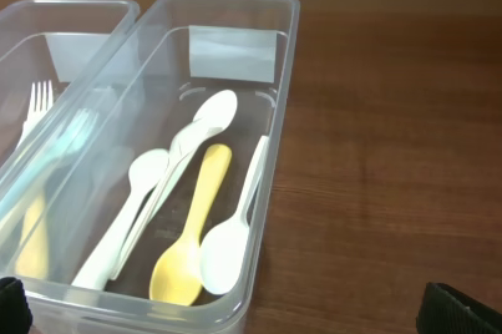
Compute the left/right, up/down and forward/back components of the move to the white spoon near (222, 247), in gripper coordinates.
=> Move 0.2 centimetres left, 10.0 centimetres down and 14.9 centimetres forward.
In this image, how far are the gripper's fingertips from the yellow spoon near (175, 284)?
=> Estimated at 16.7 centimetres.
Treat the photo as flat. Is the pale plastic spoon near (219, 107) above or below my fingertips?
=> The pale plastic spoon near (219, 107) appears above the fingertips in the photo.
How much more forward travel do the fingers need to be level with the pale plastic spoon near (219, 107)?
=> Around 29.3 centimetres forward.
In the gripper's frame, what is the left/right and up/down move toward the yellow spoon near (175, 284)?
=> It's 3.1 centimetres left and 10.9 centimetres down.
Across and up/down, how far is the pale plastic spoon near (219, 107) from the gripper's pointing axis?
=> Shift 0.5 centimetres left and 5.0 centimetres down.
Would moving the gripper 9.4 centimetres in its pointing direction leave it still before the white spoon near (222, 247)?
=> Yes
